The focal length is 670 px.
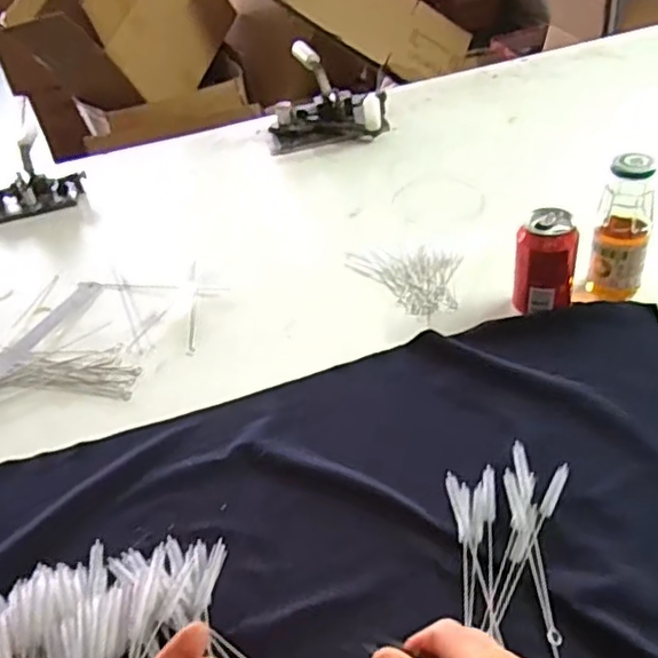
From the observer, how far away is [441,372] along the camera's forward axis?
698 mm

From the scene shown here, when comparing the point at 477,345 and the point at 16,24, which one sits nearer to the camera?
the point at 477,345

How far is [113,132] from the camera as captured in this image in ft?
5.76

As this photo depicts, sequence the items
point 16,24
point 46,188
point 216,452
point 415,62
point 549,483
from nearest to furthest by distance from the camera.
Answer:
point 549,483
point 216,452
point 46,188
point 16,24
point 415,62

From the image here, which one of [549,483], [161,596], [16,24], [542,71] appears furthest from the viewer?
[16,24]

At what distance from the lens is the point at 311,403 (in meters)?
0.69

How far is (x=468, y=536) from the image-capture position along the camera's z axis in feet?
1.82

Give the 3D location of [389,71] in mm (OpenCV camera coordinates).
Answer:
(167, -710, 1876)

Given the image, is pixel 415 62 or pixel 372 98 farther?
pixel 415 62

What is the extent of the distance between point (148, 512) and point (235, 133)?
77.5 centimetres

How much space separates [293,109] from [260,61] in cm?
78.3

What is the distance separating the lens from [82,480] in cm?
64.6

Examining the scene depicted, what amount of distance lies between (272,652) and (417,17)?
1.93m

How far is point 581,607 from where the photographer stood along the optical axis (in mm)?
501

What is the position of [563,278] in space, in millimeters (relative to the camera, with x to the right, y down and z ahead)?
(247, -53, 711)

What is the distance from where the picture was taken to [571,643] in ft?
1.58

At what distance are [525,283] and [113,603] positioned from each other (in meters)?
0.51

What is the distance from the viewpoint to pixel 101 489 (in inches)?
24.95

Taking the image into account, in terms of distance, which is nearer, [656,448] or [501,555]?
[501,555]

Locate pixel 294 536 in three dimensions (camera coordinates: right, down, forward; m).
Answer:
(-0.030, 0.181, 0.585)

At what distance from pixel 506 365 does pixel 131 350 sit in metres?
0.42

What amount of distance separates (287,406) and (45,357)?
311 millimetres

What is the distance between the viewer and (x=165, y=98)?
175.2 centimetres
